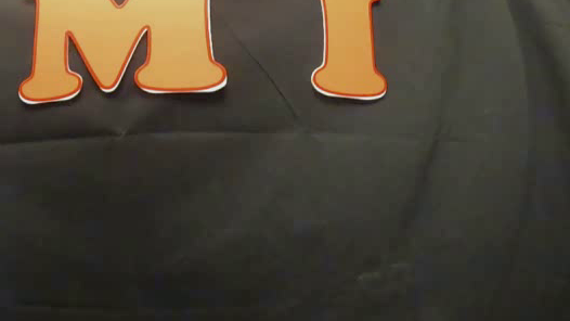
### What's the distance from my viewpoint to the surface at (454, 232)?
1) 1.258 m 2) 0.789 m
2)

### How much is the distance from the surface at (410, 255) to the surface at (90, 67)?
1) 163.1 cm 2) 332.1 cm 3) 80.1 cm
3)

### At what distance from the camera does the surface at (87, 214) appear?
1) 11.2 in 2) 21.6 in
2)

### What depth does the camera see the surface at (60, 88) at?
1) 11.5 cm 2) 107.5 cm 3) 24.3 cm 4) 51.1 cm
4)

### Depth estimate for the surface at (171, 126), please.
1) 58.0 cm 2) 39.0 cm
1)

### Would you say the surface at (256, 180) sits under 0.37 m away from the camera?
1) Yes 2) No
2)

